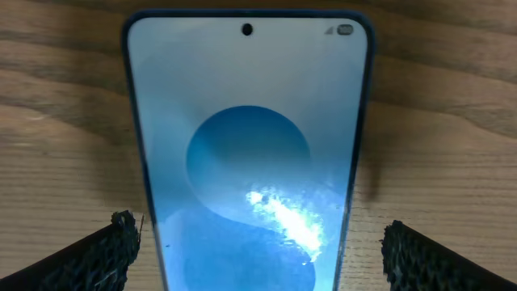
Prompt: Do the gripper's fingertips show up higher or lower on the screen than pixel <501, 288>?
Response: In the shot, the gripper's fingertips appear higher than pixel <501, 288>.

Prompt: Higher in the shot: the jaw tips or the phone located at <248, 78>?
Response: The phone located at <248, 78> is higher in the shot.

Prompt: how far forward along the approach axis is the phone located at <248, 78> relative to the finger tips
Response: Close to 19 mm.

